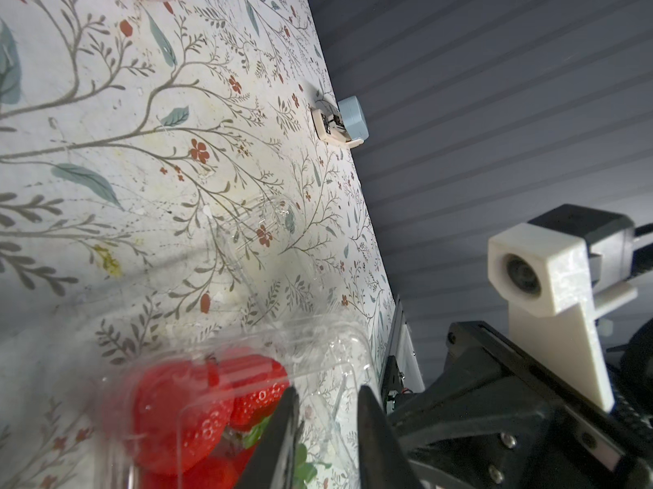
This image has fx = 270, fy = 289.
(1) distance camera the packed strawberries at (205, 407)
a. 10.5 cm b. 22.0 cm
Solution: a.
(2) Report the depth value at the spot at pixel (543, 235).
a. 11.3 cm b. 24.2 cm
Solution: a.
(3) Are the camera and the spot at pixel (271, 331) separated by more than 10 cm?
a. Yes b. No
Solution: a.
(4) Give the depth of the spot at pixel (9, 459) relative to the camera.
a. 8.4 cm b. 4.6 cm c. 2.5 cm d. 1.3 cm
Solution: a.
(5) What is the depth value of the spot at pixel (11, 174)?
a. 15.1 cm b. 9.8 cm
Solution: b.
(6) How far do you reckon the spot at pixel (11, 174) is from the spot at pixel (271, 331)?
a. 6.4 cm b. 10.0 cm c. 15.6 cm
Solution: c.
